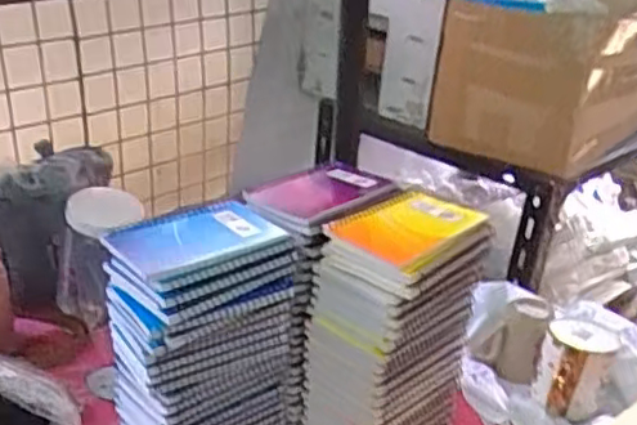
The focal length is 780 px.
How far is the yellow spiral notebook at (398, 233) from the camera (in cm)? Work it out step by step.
Opposite edges: (326, 235), (489, 223)
Real size ~ 14.2 cm
Size in pixels = sqrt((489 - 326)**2 + (235 - 223)**2) = 163 px
Distance = focal length * real size / size in pixels = 780 * 14.2 / 163 = 68.0 cm
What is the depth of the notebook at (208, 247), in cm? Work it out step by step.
Opposite edges: (103, 239), (290, 247)
Real size ~ 15.9 cm
Size in pixels = sqrt((290 - 103)**2 + (247 - 239)**2) = 187 px
Distance = focal length * real size / size in pixels = 780 * 15.9 / 187 = 66.3 cm
